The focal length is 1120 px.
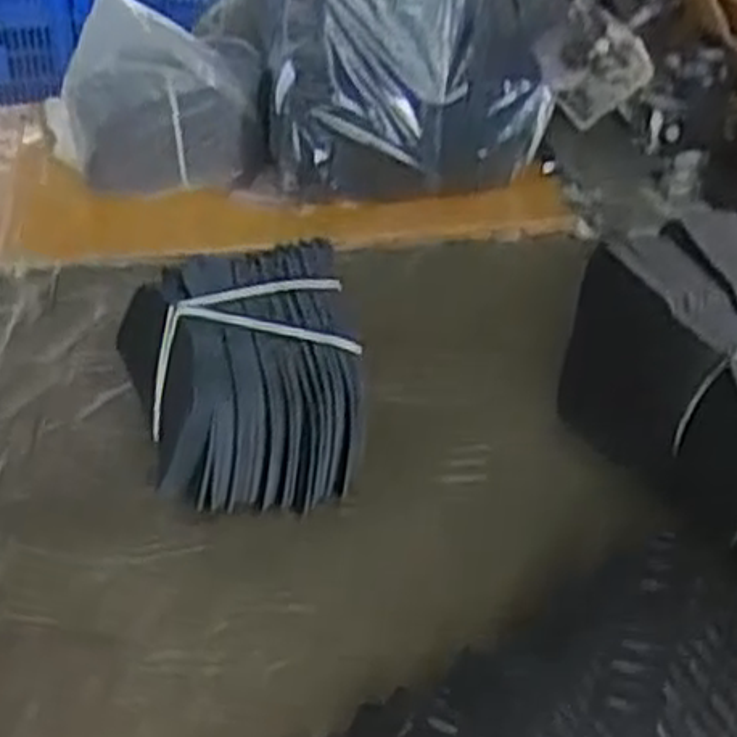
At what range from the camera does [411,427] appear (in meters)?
0.613

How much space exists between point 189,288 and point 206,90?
29.1cm

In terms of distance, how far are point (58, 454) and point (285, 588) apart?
14.3 cm

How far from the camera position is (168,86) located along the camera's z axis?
31.86 inches

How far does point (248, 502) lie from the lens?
54.3 centimetres

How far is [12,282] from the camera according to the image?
69.8 centimetres

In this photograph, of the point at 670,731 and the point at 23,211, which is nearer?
the point at 670,731

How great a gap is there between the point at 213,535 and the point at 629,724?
0.697 ft

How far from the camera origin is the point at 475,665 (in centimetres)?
43.2

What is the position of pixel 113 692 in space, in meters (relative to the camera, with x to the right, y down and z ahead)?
(-0.104, 0.132, 0.439)

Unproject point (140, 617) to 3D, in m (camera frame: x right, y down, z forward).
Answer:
(-0.099, 0.108, 0.473)

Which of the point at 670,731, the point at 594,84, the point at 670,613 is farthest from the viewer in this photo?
the point at 594,84

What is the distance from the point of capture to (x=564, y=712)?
1.341 feet

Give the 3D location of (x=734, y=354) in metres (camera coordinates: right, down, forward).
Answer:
(0.157, -0.004, 0.521)

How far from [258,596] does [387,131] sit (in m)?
0.412

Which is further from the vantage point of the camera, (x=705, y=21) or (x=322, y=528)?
(x=705, y=21)

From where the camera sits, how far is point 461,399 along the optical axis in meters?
0.639

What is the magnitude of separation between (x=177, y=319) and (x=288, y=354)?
0.056 meters

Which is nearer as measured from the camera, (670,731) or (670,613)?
(670,731)

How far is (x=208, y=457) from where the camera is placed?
53.0cm

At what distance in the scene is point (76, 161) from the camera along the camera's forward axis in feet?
2.940

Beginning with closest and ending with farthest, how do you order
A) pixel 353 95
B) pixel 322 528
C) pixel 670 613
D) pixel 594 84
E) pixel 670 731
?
pixel 670 731
pixel 670 613
pixel 322 528
pixel 353 95
pixel 594 84

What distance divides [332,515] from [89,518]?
0.120m
